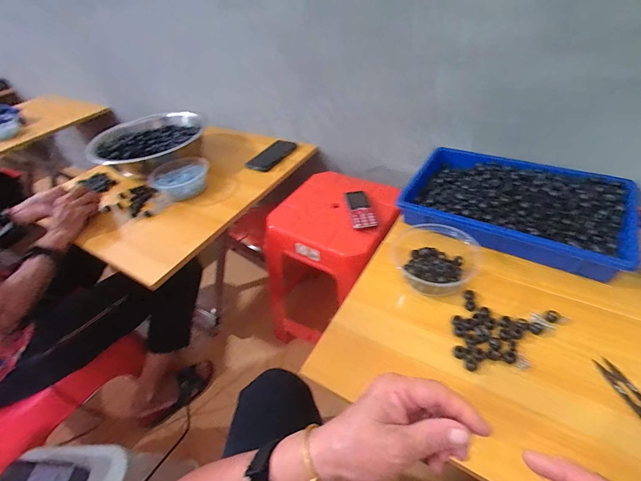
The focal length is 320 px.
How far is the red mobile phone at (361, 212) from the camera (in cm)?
73.9
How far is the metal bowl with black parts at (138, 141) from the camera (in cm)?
94.8
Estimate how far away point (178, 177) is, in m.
0.81
